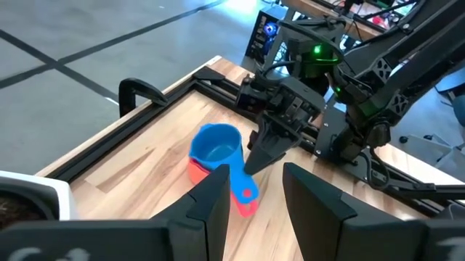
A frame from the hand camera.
Q: In this image, is the red cup at pixel (197, 172) less than 200 millimeters from the tips of the fingers?
a) Yes
b) No
A: b
Q: Left or right: where is the blue cup at pixel (219, 131) relative to the jaws?
a) right
b) left
A: b
Q: How far in front of the tool tip does the blue cup at pixel (219, 131) sit along the approach axis, ignoring sideways offset?
a) 70 millimeters
b) 134 millimeters
c) 257 millimeters
A: c
